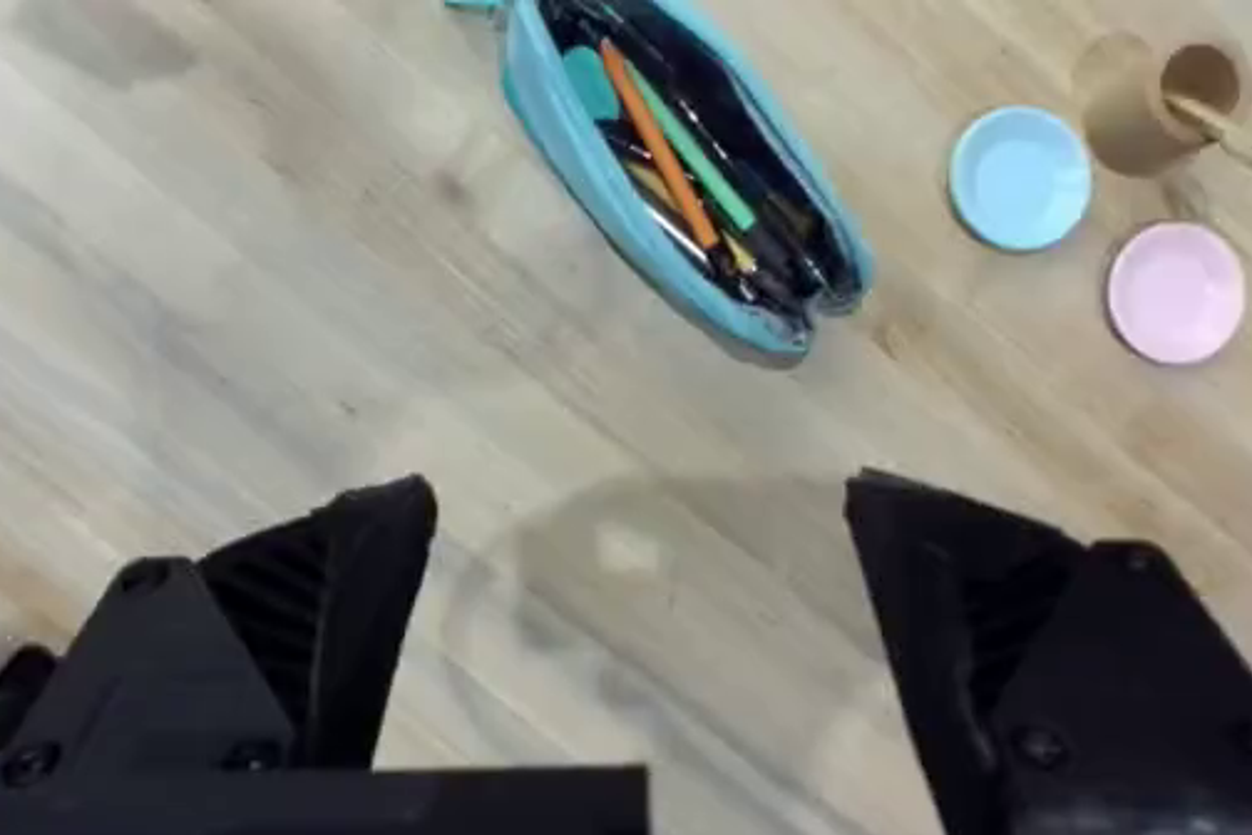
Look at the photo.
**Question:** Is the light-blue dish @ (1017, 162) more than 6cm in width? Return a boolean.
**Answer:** true

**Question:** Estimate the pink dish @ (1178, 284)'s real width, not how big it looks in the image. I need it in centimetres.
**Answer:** around 7.6cm

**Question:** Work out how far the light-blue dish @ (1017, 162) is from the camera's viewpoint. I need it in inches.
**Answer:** around 19.9in

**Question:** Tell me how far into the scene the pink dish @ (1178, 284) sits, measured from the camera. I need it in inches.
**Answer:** around 20.2in

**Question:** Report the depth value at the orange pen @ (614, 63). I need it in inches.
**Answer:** around 17.9in

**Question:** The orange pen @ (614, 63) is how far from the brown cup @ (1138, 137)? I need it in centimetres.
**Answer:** around 28.1cm

